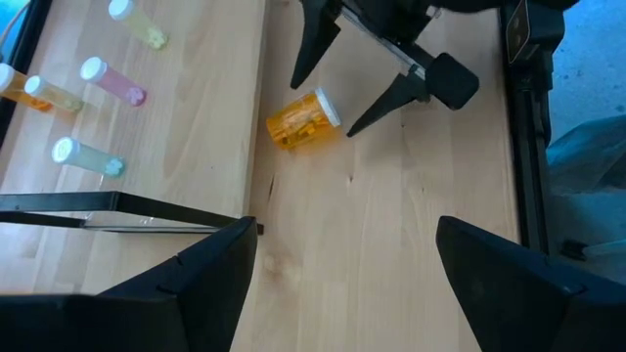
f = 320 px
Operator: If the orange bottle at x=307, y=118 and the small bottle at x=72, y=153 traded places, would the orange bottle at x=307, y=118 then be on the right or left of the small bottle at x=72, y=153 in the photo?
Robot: Left.
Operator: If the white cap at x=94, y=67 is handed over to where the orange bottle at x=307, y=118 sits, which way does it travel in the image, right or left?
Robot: Right.
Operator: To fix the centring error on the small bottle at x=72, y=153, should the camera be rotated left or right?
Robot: Left.
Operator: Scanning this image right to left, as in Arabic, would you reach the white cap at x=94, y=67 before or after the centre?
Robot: After.
